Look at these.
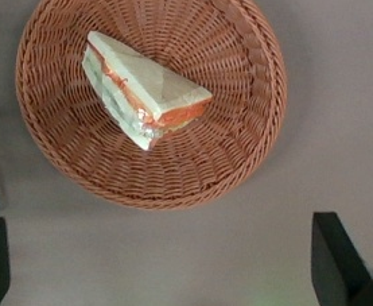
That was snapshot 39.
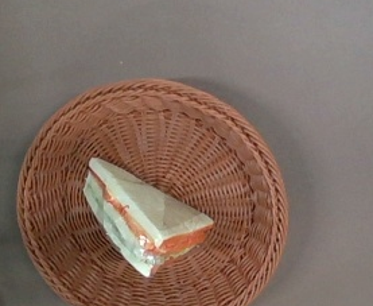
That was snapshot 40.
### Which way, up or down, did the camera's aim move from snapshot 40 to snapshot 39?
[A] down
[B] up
A

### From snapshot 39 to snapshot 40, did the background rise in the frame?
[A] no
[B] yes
A

